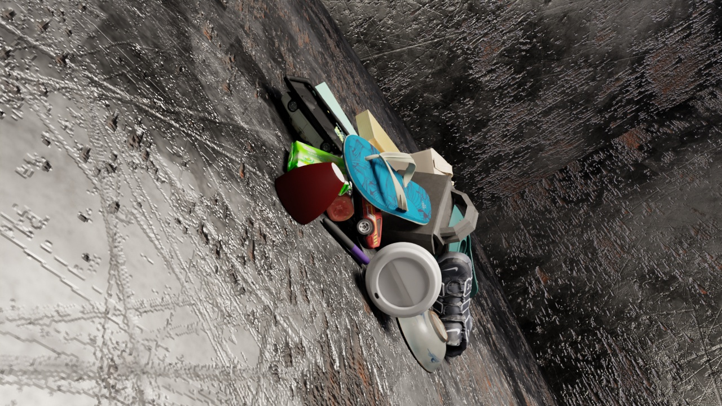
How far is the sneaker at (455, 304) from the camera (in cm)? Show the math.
Edge pixels: (453, 251), (452, 357)
Physical size across the view ≈ 22.9 cm
Size in pixels = √((453 − 452)² + (357 − 251)²) = 106 px
Focal length ≈ 520 px
Depth = focal length × physical size ÷ size in pixels = 520 × 22.9 ÷ 106 = 112.3 cm
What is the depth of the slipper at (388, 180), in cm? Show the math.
Edge pixels: (346, 136), (427, 223)
Physical size across the view ≈ 22.4 cm
Size in pixels = √((427 − 346)² + (223 − 136)²) = 119 px
Depth = focal length × physical size ÷ size in pixels = 520 × 22.4 ÷ 119 = 97.9 cm
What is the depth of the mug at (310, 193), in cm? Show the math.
Edge pixels: (283, 207), (341, 170)
Physical size across the view ≈ 10.8 cm
Size in pixels = √((341 − 283)² + (207 − 170)²) = 69 px
Depth = focal length × physical size ÷ size in pixels = 520 × 10.8 ÷ 69 = 81.4 cm
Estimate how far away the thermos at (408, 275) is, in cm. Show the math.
Edge pixels: (365, 280), (441, 280)
Physical size across the view ≈ 14.5 cm
Size in pixels = 441 − 365 = 76 px
Depth = focal length × physical size ÷ size in pixels = 520 × 14.5 ÷ 76 = 99.2 cm
